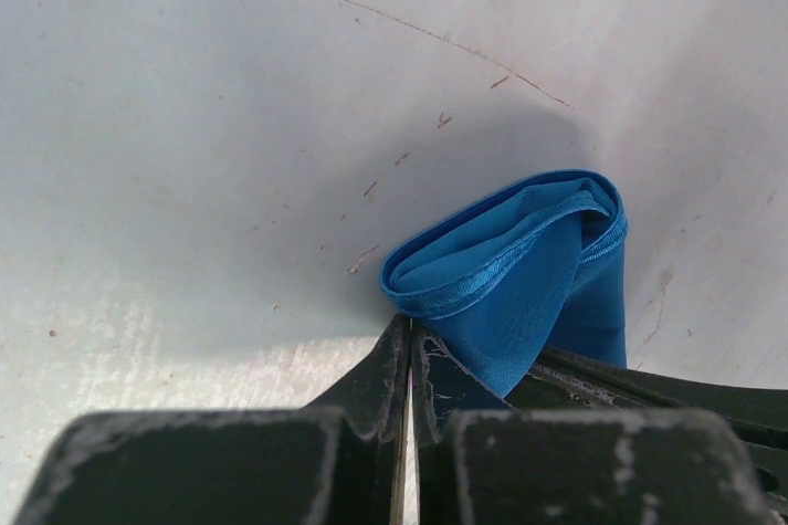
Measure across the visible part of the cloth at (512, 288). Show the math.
True size ~ 5.2 cm
Endpoints: (490, 196), (531, 365)
Apparent size = sqrt((531 - 490)**2 + (365 - 196)**2) = 174 px
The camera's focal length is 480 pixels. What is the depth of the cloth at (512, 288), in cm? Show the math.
Distance = focal length * true size / apparent size = 480 * 5.2 / 174 = 14.3 cm
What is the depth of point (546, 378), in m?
0.15
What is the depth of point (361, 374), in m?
0.09
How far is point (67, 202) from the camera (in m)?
0.10
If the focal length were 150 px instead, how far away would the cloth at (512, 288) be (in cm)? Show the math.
Distance = focal length * true size / apparent size = 150 * 5.2 / 174 = 4.5 cm
